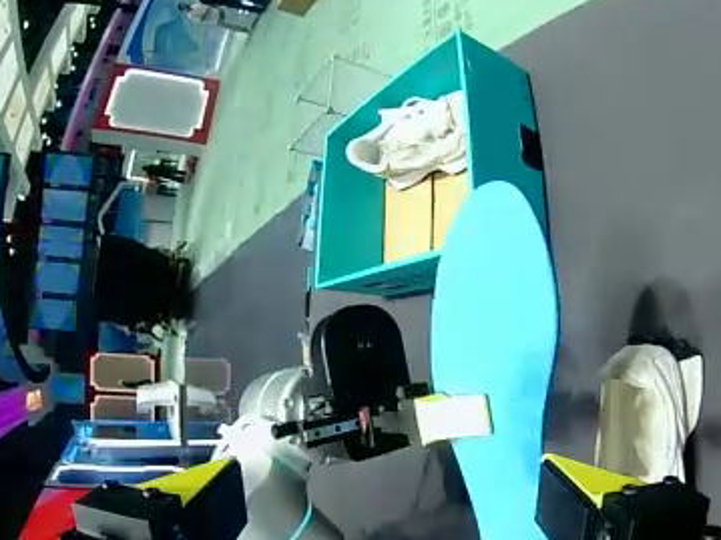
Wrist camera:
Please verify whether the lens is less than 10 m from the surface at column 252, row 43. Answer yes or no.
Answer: yes
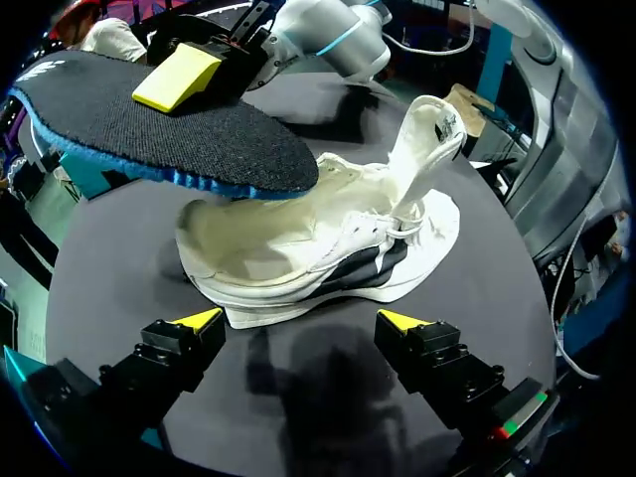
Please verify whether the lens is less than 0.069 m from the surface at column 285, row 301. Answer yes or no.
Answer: no
